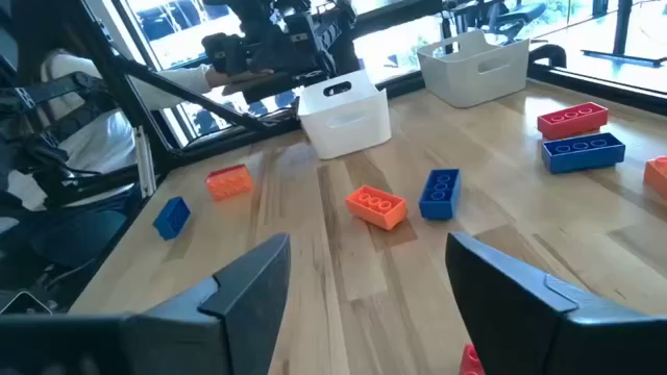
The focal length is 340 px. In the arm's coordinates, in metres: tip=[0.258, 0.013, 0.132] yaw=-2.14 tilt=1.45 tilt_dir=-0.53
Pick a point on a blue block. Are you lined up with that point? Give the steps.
Blue block: at (589, 151)
Spot straight below the gripper: below the image
Offset right in the image ~ 0.209 m
Offset up in the image ~ 0.220 m
Image right, in the arm's axes = (cos(yaw), sin(yaw)) = (cos(-2.14), sin(-2.14)) = (-0.539, -0.842)
Image up, in the arm's axes = (-sin(yaw), cos(yaw)) = (0.842, -0.539)
Move = offset right * image right + offset up * image up = 0.209 * (-0.539, -0.842) + 0.220 * (0.842, -0.539) = (0.073, -0.295) m
Target = tip + move = (0.258, 0.013) + (0.073, -0.295) = (0.331, -0.282) m
Length of the move = sqrt(0.073**2 + (-0.295)**2) = 0.304 m
Lined up (within 0.02 m)? 0.304 >= 0.02, so no
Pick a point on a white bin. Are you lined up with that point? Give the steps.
White bin: at (346, 116)
Spot straight below the gripper: below the image
Offset right in the image ~ -0.023 m
Offset up in the image ~ 0.408 m
Image right, in the arm's axes = (cos(yaw), sin(yaw)) = (cos(-2.14), sin(-2.14)) = (-0.539, -0.842)
Image up, in the arm's axes = (-sin(yaw), cos(yaw)) = (0.842, -0.539)
Move = offset right * image right + offset up * image up = -0.023 * (-0.539, -0.842) + 0.408 * (0.842, -0.539) = (0.356, -0.201) m
Target = tip + move = (0.258, 0.013) + (0.356, -0.201) = (0.614, -0.188) m
Length of the move = sqrt(0.356**2 + (-0.201)**2) = 0.409 m
Lined up (within 0.02 m)? 0.409 >= 0.02, so no
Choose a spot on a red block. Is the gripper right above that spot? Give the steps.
Red block: at (577, 120)
Spot straight below the gripper: below the image
Offset right in the image ~ 0.242 m
Offset up in the image ~ 0.295 m
Image right, in the arm's axes = (cos(yaw), sin(yaw)) = (cos(-2.14), sin(-2.14)) = (-0.539, -0.842)
Image up, in the arm's axes = (-sin(yaw), cos(yaw)) = (0.842, -0.539)
Move = offset right * image right + offset up * image up = 0.242 * (-0.539, -0.842) + 0.295 * (0.842, -0.539) = (0.118, -0.363) m
Target = tip + move = (0.258, 0.013) + (0.118, -0.363) = (0.376, -0.350) m
Length of the move = sqrt(0.118**2 + (-0.363)**2) = 0.382 m
Lined up (within 0.02 m)? 0.382 >= 0.02, so no
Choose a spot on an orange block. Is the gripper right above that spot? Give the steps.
Orange block: at (380, 207)
Spot straight below the gripper: below the image
Offset right in the image ~ -0.003 m
Offset up in the image ~ 0.214 m
Image right, in the arm's axes = (cos(yaw), sin(yaw)) = (cos(-2.14), sin(-2.14)) = (-0.539, -0.842)
Image up, in the arm's axes = (-sin(yaw), cos(yaw)) = (0.842, -0.539)
Move = offset right * image right + offset up * image up = -0.003 * (-0.539, -0.842) + 0.214 * (0.842, -0.539) = (0.182, -0.113) m
Target = tip + move = (0.258, 0.013) + (0.182, -0.113) = (0.440, -0.100) m
Length of the move = sqrt(0.182**2 + (-0.113)**2) = 0.214 m
Lined up (within 0.02 m)? 0.214 >= 0.02, so no
